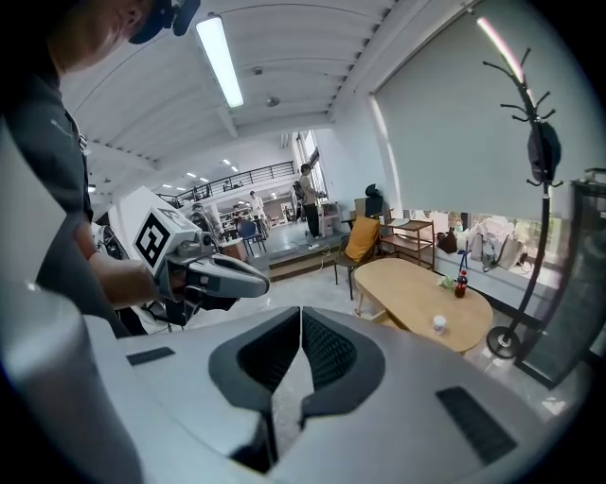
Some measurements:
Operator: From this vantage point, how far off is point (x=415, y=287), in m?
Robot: approx. 0.745 m
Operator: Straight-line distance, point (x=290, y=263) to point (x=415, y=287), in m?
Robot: approx. 2.041 m
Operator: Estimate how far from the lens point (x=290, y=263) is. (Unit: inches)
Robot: approx. 100.3 in
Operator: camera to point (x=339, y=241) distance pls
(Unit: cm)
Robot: approx. 288.3 cm
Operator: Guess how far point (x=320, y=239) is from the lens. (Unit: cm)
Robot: approx. 314.3 cm
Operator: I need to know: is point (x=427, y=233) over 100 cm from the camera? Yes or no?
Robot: yes
